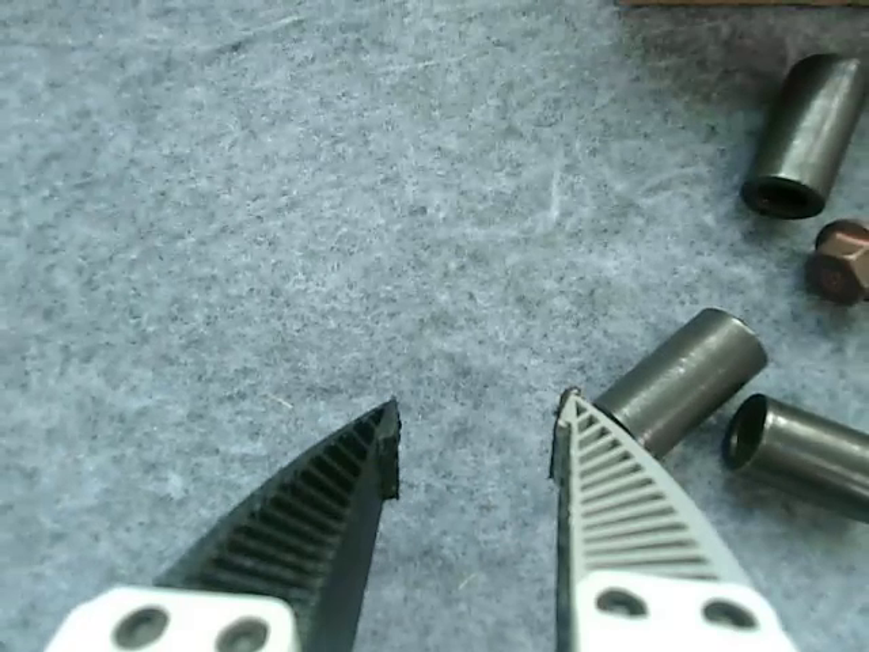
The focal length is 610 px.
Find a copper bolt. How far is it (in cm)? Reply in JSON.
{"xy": [837, 270], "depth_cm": 13.3}
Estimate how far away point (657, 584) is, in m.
0.075
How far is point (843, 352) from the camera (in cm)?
14.1
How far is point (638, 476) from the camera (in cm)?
10.0
